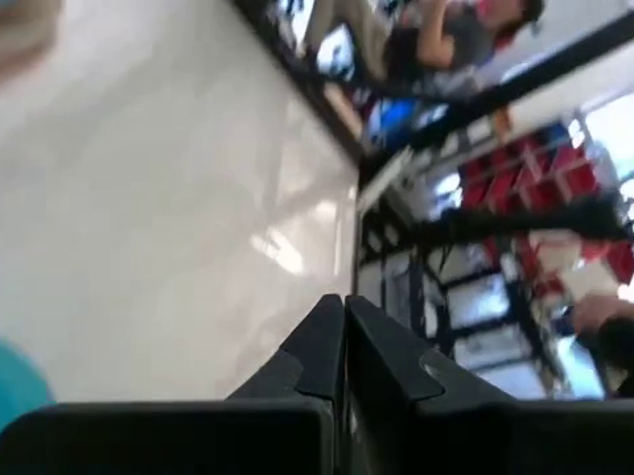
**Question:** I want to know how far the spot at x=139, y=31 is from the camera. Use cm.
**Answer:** It's about 44.8 cm away.

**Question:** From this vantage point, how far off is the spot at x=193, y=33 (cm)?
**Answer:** 54.2 cm from the camera.

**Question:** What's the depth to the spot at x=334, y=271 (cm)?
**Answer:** Maybe 64.3 cm.

